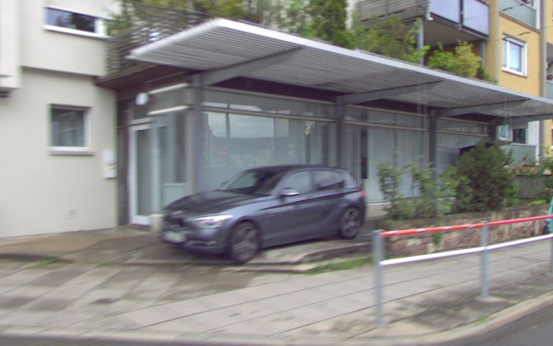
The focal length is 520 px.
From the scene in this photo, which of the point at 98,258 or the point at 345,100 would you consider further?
the point at 345,100

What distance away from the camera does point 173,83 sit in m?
10.4

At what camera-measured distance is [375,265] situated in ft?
28.4

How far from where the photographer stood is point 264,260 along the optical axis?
8.16m

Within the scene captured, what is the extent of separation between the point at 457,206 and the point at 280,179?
189 inches

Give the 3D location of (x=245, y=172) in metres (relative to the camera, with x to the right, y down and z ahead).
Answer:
(-0.59, -0.01, 9.84)

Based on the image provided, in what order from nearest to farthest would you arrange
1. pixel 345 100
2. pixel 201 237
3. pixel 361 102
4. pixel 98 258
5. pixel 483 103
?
pixel 201 237
pixel 98 258
pixel 345 100
pixel 361 102
pixel 483 103

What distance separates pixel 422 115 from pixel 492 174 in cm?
495

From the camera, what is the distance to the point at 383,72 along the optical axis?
10.7m

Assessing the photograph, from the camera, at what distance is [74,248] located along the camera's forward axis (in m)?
8.62

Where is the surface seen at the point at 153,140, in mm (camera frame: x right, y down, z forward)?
(-2616, -662, 10943)

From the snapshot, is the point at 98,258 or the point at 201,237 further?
the point at 98,258

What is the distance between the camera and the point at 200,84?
993cm

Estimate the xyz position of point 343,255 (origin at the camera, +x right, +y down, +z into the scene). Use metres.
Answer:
(1.12, 1.33, 8.85)

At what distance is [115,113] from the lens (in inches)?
481

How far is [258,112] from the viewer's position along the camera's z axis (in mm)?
11349

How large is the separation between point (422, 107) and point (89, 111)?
31.7ft

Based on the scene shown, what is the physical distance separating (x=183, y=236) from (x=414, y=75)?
6.04 meters

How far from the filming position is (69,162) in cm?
1137

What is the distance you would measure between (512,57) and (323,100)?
12706mm

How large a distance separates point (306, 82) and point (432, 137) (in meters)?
6.33

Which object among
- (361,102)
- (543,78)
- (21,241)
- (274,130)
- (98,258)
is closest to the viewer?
(98,258)

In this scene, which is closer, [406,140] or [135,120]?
[135,120]
